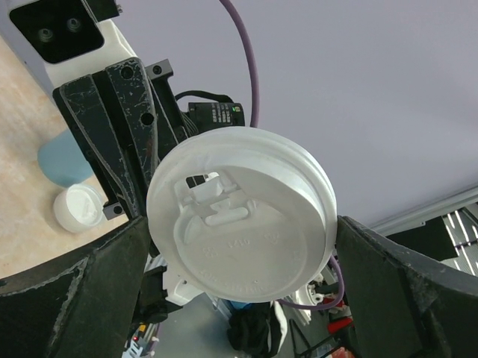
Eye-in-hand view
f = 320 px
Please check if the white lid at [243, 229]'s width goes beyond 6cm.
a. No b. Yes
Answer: b. Yes
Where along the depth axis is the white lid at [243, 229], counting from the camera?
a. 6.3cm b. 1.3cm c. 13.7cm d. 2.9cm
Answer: c. 13.7cm
